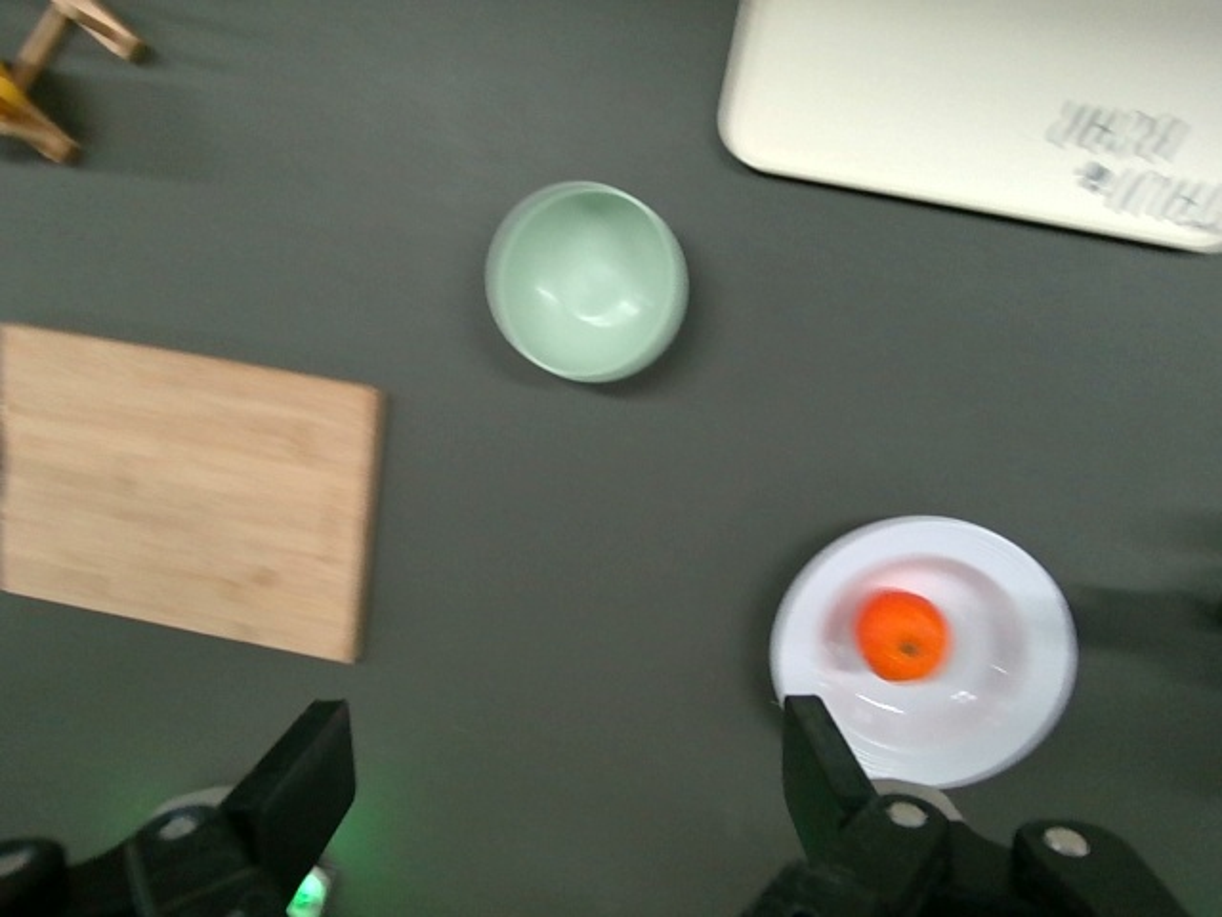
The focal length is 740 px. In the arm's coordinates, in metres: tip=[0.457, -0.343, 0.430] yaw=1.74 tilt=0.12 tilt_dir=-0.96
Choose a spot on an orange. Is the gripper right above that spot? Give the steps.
Orange: at (902, 629)
Where the gripper would land: (663, 468)
Error right in the image: about 0.177 m
Error up in the image: about -0.113 m
Image right, in the arm's axes = (cos(yaw), sin(yaw)) = (cos(1.74), sin(1.74)) = (-0.168, 0.986)
Image up, in the arm's axes = (-sin(yaw), cos(yaw)) = (-0.986, -0.168)
Move = error right * image right + error up * image up = 0.177 * (-0.168, 0.986) + (-0.113) * (-0.986, -0.168) = (0.082, 0.194) m
New position = tip + move = (0.457, -0.343) + (0.082, 0.194) = (0.539, -0.149) m
Distance to move = sqrt(0.082^2 + 0.194^2) = 0.211 m
Lined up (within 0.02 m)? 0.211 >= 0.02, so no
